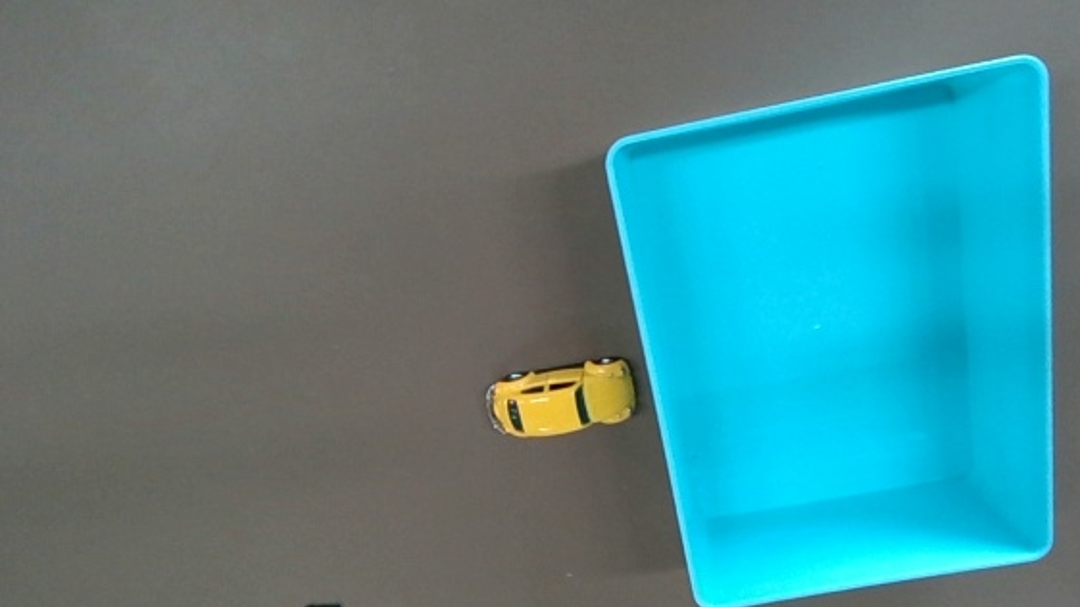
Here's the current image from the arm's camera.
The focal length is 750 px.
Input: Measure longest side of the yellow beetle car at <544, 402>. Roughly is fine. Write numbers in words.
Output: One hundred nine millimetres
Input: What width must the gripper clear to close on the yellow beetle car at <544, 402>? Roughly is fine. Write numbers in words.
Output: Forty-eight millimetres
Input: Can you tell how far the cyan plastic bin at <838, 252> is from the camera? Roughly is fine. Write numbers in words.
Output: Five hundred twenty-five millimetres
